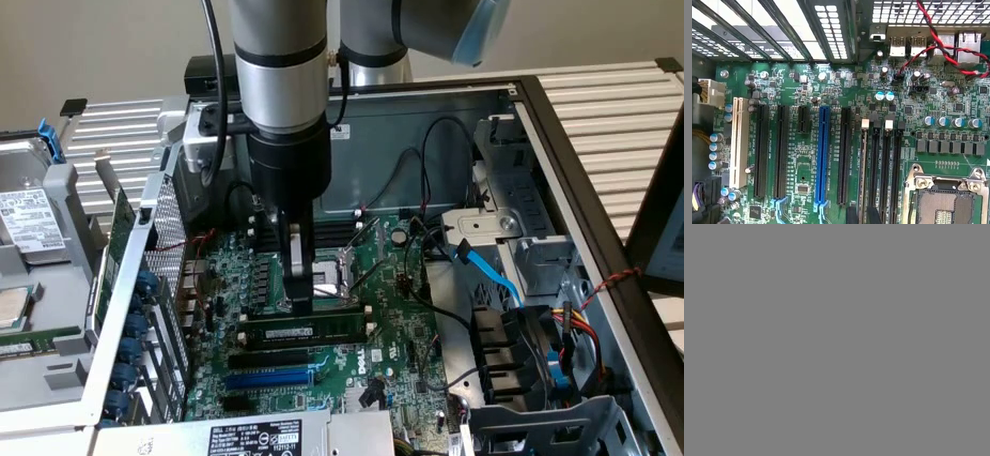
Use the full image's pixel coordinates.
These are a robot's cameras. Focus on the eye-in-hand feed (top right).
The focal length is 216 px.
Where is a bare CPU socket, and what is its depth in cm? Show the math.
Pixel: (945, 210)
Opposite edges: (902, 205), (988, 210)
Span in the image = sqrt((988 - 902)**2 + (210 - 205)**2) = 86 px
Physical span ~ 7.8 cm
Distance from the camera = focal length * physical span / span in the image = 216 * 7.8 / 86 = 19.6 cm
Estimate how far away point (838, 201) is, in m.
0.20
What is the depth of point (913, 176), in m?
0.20
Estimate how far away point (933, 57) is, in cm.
18.0
